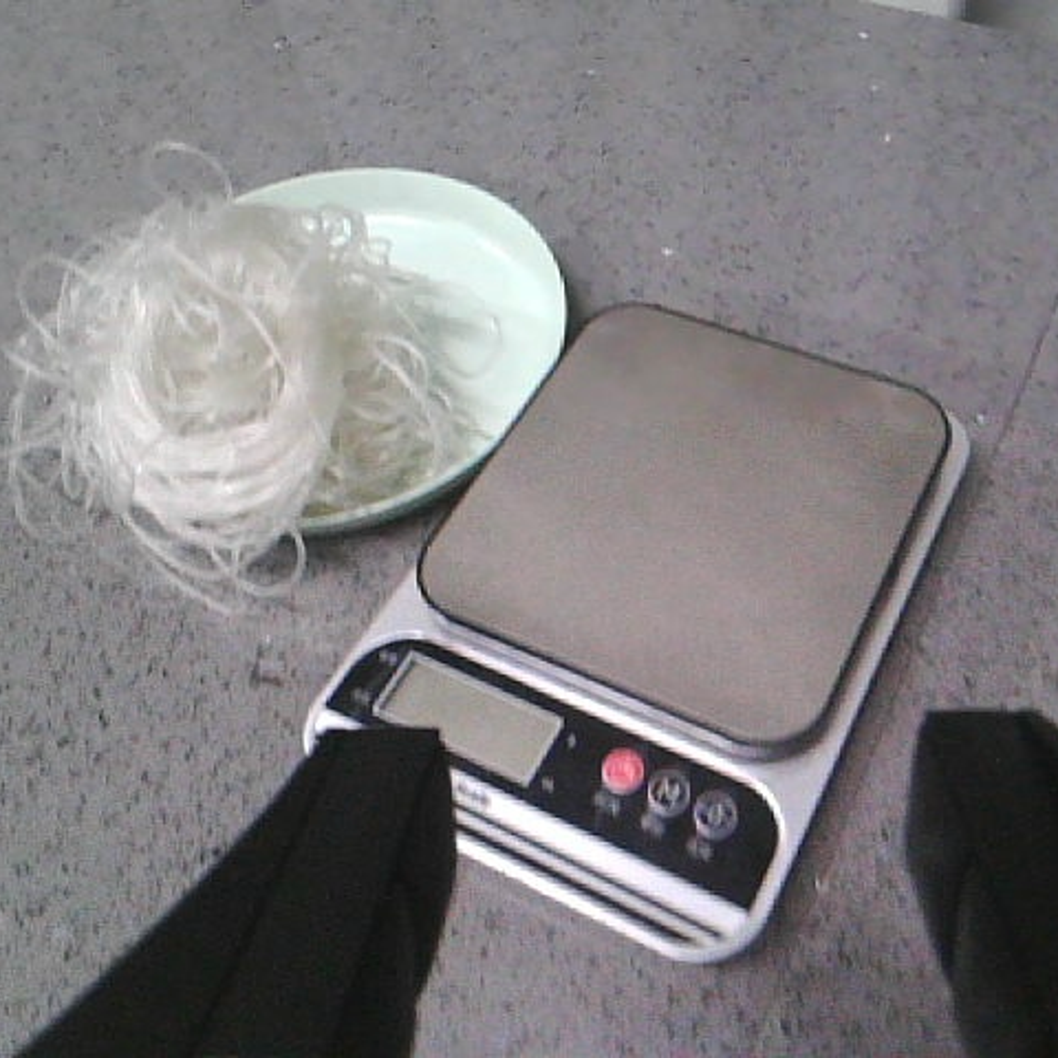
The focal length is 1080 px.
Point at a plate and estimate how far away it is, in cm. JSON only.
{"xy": [452, 232], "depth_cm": 45.9}
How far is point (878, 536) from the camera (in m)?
0.34
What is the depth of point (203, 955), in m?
0.08
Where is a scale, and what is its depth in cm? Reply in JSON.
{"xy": [640, 629], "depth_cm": 32.4}
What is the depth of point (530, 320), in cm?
43.0
